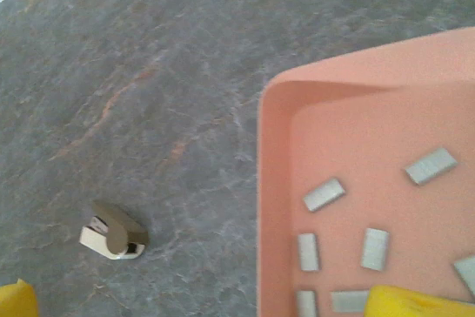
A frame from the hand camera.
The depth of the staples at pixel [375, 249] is two hundred two millimetres.
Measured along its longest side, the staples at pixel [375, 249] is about twenty-four millimetres.
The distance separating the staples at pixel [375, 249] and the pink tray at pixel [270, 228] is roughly sixty-two millimetres.
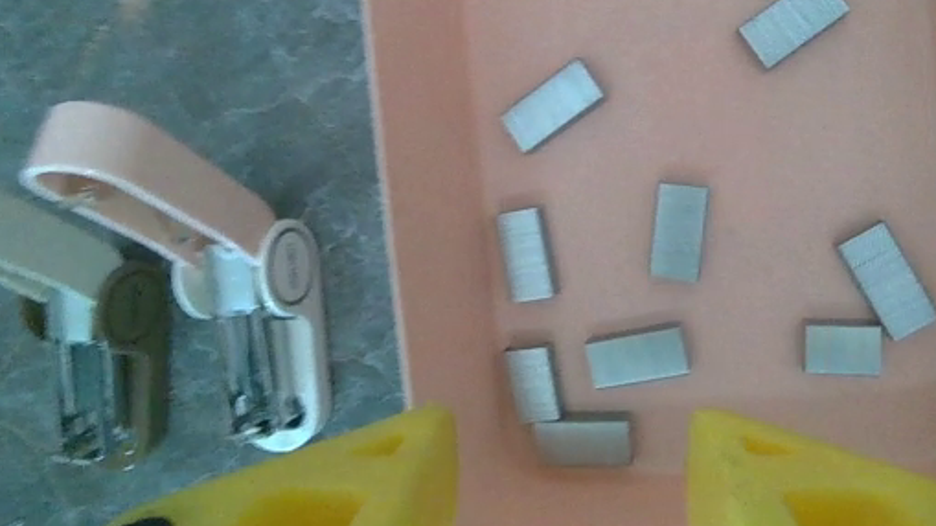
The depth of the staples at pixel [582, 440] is one hundred eighty-six millimetres.
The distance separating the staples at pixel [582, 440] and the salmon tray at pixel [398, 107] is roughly ninety-eight millimetres.
